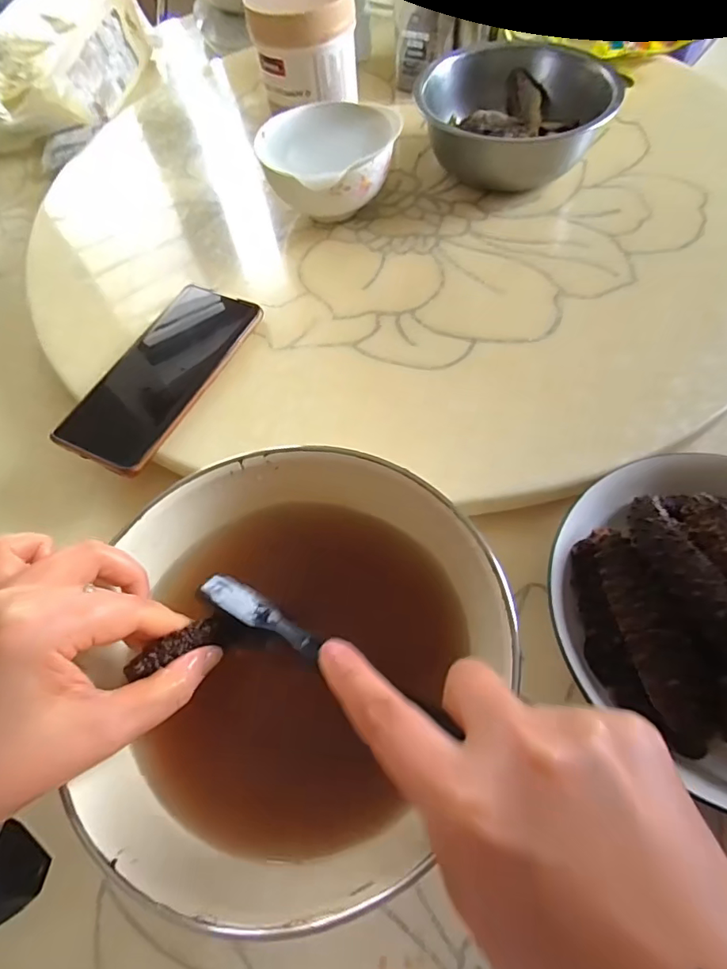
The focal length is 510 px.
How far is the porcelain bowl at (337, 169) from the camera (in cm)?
41.8
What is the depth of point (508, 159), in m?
0.40
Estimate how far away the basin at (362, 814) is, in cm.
25.6
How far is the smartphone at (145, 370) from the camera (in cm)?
36.4
